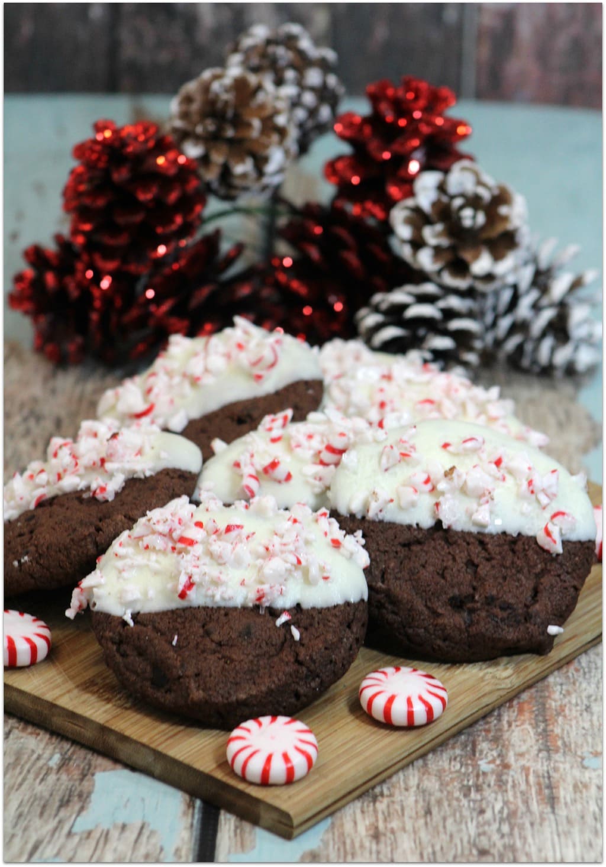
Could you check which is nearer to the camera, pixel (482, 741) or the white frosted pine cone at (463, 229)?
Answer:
pixel (482, 741)
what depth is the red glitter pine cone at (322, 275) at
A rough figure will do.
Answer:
65 centimetres
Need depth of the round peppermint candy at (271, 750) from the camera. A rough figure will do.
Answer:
39 centimetres
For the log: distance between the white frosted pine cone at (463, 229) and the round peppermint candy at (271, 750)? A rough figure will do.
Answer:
27 centimetres
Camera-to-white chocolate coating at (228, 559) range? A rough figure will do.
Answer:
42 centimetres
